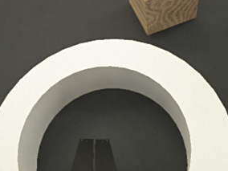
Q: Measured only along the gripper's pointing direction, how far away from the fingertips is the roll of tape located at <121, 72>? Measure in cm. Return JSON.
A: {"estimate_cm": 1.8}
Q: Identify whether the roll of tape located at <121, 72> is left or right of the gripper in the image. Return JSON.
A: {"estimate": "right"}
